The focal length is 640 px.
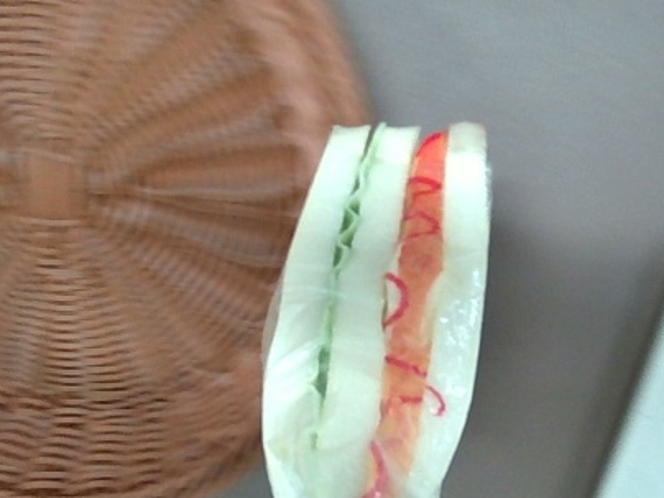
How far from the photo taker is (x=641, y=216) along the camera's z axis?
0.27m

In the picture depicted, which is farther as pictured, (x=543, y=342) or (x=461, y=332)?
(x=543, y=342)

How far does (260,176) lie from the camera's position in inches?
11.22

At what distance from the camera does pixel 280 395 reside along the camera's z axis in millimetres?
136

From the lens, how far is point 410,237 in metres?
0.15

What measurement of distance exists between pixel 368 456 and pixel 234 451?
0.505 feet

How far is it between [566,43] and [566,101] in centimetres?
2.3

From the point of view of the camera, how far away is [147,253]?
306 mm

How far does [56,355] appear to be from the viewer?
1.071 feet

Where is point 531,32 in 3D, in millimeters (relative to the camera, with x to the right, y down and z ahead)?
(83, -89, 266)

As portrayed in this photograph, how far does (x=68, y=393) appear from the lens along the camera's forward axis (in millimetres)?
329

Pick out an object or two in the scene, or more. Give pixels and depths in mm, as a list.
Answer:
- sandwich (380, 344): 137 mm
- basket (55, 209): 311 mm

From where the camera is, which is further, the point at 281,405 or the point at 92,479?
the point at 92,479

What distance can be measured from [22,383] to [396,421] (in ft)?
0.87

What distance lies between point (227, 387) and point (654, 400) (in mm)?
201

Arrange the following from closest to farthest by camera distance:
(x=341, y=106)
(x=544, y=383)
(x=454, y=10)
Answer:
(x=341, y=106), (x=454, y=10), (x=544, y=383)

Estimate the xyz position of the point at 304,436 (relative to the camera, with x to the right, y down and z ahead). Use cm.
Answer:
(-0.6, 3.9, 13.0)

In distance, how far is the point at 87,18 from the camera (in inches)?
11.40
